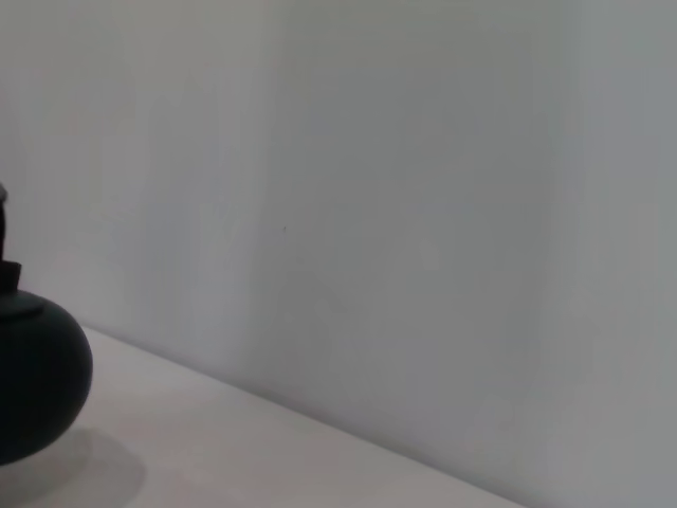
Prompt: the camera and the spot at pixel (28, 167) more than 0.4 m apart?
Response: Yep

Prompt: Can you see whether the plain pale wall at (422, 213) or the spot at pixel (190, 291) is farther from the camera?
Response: The spot at pixel (190, 291)

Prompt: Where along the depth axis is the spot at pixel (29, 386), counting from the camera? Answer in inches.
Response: 13.3 in

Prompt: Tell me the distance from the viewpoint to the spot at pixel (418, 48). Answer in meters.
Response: 0.458 m

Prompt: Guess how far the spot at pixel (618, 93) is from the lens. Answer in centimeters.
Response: 38.6 cm

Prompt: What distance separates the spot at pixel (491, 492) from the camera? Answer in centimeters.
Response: 46.6 cm

